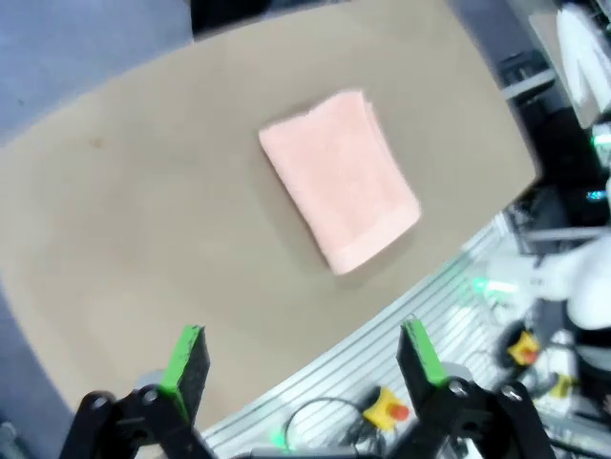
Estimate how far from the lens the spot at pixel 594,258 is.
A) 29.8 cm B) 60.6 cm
B)

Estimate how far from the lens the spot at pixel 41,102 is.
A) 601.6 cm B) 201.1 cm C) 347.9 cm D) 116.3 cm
D)

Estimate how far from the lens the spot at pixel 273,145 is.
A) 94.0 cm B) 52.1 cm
B)

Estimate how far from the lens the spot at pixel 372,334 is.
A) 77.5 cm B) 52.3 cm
A)

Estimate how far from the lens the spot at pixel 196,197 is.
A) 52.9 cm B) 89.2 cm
A)

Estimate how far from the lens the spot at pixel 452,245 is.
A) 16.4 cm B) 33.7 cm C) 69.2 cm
C)

